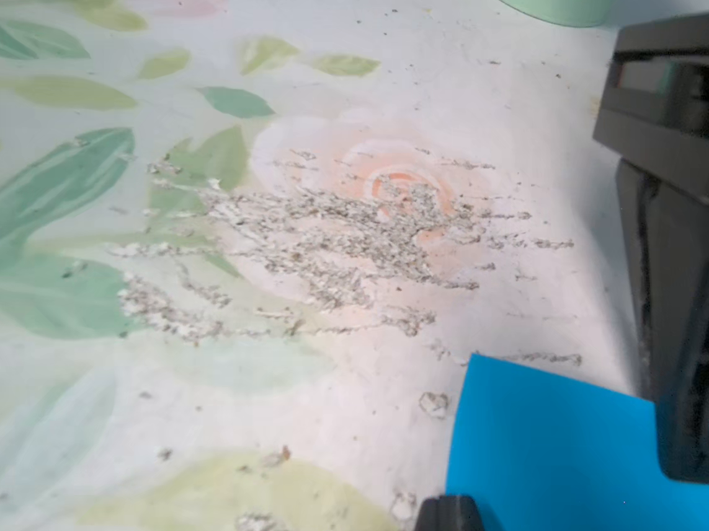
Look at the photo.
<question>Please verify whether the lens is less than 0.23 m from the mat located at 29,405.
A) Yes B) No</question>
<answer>A) Yes</answer>
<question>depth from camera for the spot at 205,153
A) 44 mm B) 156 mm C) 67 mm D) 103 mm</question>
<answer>B) 156 mm</answer>
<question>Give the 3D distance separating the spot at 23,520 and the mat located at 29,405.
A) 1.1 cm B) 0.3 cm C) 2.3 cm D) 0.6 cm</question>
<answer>C) 2.3 cm</answer>
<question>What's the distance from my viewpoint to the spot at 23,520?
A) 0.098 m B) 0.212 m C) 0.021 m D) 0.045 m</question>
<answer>A) 0.098 m</answer>
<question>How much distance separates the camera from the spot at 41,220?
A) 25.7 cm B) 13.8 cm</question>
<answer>B) 13.8 cm</answer>
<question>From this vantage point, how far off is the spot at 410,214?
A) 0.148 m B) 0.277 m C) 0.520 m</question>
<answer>A) 0.148 m</answer>
